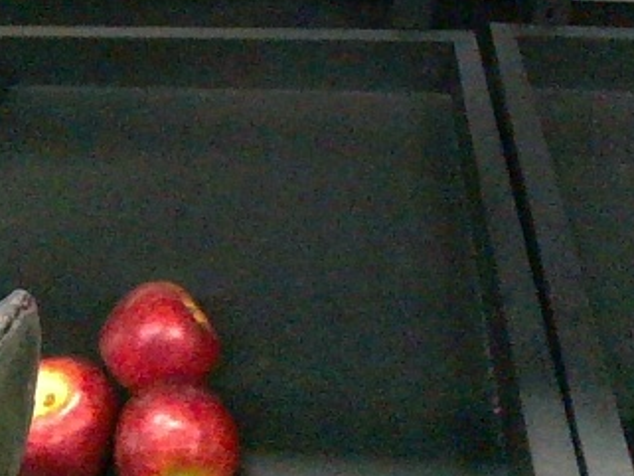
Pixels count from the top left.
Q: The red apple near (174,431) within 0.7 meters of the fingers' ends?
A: Yes.
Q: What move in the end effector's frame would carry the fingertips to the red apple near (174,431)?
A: 0.083 meters left, 0.321 meters down, 0.254 meters forward.
